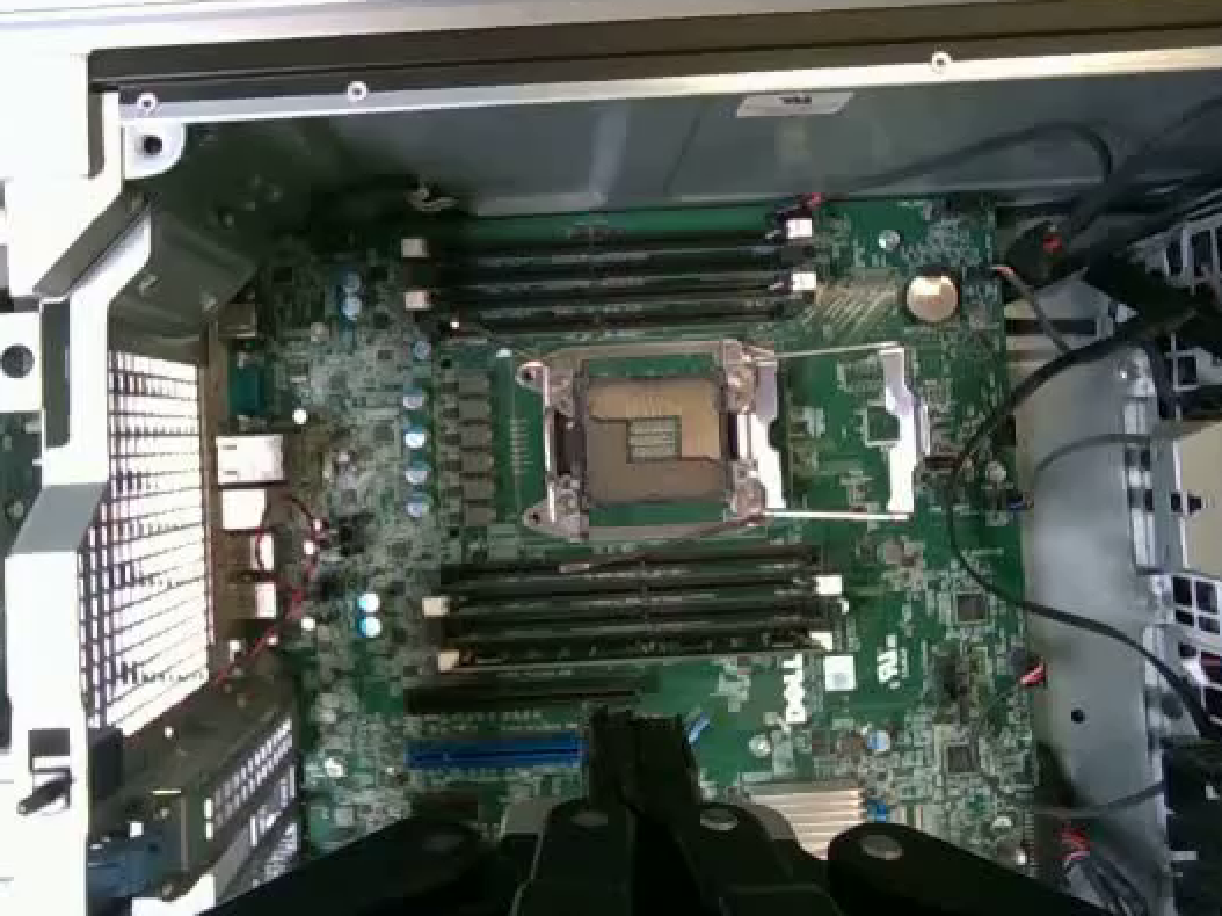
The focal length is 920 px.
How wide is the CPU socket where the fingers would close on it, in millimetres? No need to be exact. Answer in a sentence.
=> I'd put it at 86 millimeters.
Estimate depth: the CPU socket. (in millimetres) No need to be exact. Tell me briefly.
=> Close to 356 millimeters.
